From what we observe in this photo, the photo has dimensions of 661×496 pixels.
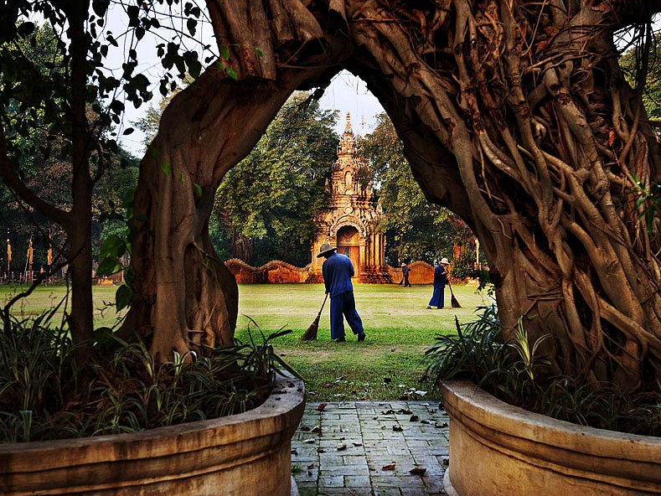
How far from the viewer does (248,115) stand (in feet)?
12.0

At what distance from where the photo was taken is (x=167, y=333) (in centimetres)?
330

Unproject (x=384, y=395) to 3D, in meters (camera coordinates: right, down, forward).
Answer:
(0.59, 1.61, 6.03)

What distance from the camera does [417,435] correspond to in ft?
15.5

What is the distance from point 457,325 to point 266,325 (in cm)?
811

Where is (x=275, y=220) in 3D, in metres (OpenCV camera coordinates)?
(-3.38, -1.67, 33.64)

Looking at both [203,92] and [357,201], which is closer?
[203,92]

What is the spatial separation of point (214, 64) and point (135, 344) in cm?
174

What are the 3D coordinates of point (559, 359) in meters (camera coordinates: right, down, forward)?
(1.43, 0.69, 3.40)

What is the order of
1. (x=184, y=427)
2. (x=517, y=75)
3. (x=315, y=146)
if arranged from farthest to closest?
(x=315, y=146) > (x=517, y=75) > (x=184, y=427)

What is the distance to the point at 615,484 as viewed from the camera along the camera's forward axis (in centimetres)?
238

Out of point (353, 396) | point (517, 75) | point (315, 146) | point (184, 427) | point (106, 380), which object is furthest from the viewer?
point (315, 146)

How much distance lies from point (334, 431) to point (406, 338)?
5444mm

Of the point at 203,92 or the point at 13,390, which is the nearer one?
the point at 13,390

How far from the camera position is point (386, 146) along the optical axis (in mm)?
26790

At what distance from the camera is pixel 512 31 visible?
12.0 ft

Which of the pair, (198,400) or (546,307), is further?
(546,307)

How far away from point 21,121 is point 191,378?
259cm

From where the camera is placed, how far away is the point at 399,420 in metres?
5.13

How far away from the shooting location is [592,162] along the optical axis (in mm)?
3449

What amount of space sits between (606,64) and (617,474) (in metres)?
2.64

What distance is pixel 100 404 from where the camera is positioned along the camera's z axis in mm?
2824

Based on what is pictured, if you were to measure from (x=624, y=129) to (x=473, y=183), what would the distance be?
106 cm
